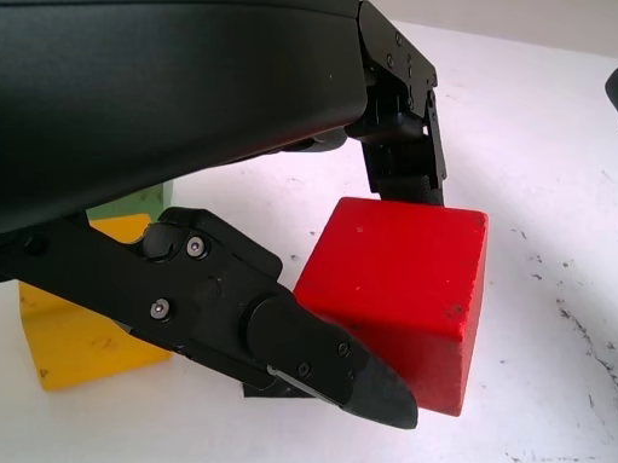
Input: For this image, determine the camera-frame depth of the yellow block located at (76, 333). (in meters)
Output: approximately 0.177 m
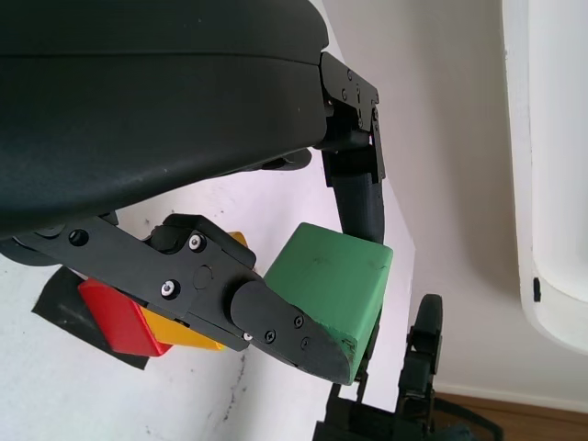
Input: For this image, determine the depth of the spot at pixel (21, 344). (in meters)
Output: approximately 0.185 m
